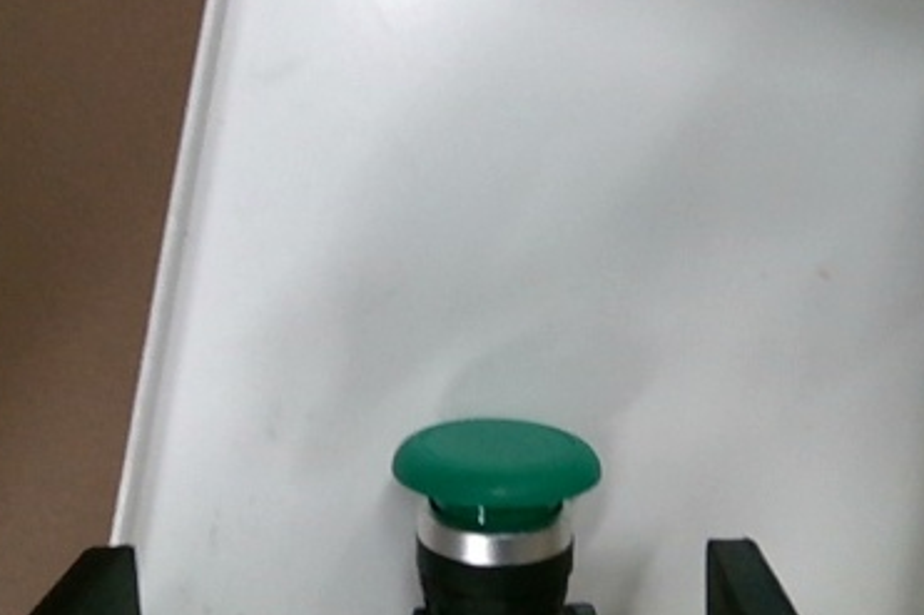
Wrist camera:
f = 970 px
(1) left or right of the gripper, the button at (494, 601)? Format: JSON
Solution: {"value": "right"}
